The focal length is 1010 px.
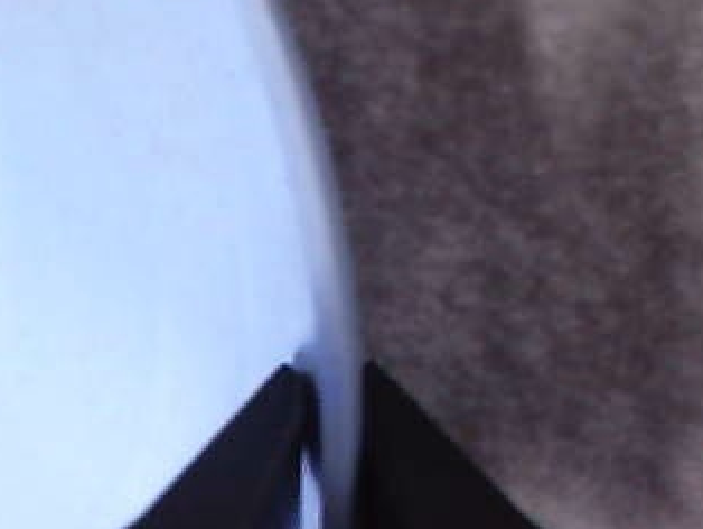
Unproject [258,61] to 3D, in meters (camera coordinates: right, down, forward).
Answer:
(-0.011, -0.025, 0.122)

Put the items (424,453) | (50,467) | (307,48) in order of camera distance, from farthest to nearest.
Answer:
(50,467) → (307,48) → (424,453)

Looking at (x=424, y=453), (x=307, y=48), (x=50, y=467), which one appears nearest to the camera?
(x=424, y=453)

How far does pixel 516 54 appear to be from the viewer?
111mm

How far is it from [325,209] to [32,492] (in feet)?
0.223

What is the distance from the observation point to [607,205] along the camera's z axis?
0.363 ft

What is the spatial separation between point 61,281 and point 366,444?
0.062m

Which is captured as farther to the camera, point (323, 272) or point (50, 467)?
point (50, 467)

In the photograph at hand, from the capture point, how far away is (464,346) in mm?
123

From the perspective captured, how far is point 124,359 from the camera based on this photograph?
0.143m

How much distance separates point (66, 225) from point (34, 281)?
0.011 meters

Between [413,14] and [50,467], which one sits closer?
[413,14]

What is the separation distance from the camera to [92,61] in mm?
135

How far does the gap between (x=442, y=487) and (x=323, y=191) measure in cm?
4.3

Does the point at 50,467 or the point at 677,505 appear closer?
the point at 677,505

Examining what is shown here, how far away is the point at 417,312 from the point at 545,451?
2.1cm

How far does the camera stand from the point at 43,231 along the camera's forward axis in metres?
0.146

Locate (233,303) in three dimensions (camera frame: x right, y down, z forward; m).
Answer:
(-0.015, 0.005, 0.131)

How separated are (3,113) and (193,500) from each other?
78 mm

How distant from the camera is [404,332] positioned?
0.126 meters

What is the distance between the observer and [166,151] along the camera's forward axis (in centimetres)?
13.2

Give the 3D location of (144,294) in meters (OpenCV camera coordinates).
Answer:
(-0.028, 0.004, 0.139)

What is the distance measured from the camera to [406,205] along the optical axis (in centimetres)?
12.2
